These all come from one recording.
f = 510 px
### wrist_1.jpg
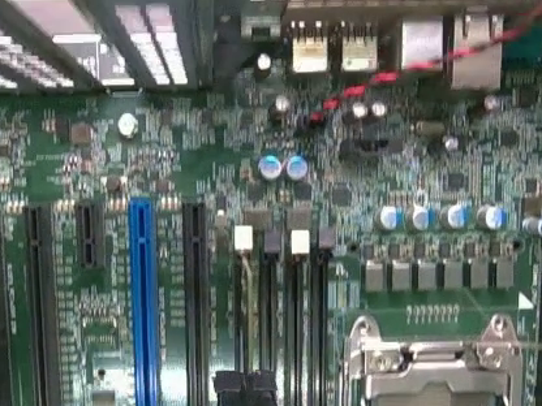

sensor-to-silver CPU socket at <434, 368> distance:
21.1 centimeters.
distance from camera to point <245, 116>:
20.4 centimeters.
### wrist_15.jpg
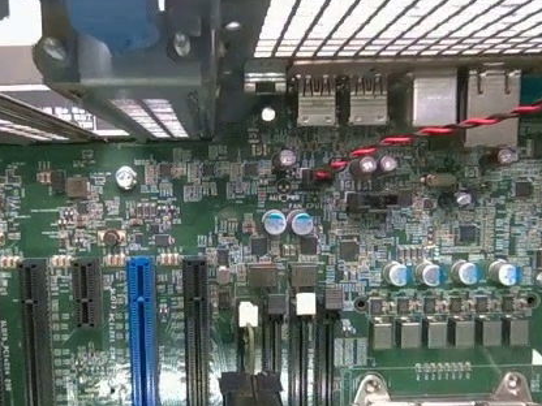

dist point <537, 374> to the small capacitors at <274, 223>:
12.3 centimeters.
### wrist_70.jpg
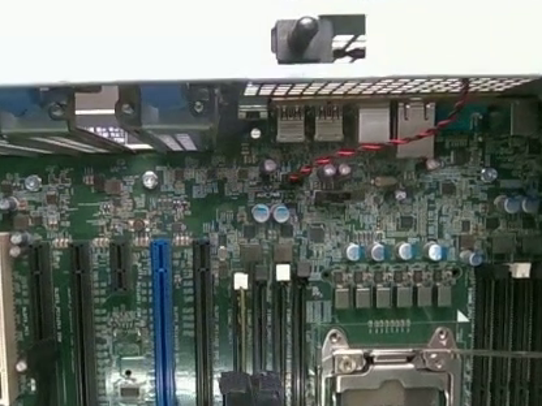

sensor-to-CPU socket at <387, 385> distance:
27.0 centimeters.
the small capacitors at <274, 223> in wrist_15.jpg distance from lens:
18.9 centimeters.
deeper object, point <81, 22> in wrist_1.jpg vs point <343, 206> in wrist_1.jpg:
Point <343, 206> in wrist_1.jpg.
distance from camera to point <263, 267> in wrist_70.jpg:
24.5 centimeters.
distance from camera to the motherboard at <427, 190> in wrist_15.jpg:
20.3 centimeters.
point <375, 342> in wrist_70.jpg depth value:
27.1 centimeters.
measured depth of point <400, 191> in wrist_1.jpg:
21.2 centimeters.
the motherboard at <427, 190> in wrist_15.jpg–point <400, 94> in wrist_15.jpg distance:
4.1 centimeters.
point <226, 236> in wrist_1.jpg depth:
20.5 centimeters.
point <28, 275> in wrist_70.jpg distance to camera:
25.0 centimeters.
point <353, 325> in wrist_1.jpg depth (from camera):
21.1 centimeters.
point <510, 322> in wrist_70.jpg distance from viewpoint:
27.7 centimeters.
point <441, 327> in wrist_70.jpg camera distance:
27.5 centimeters.
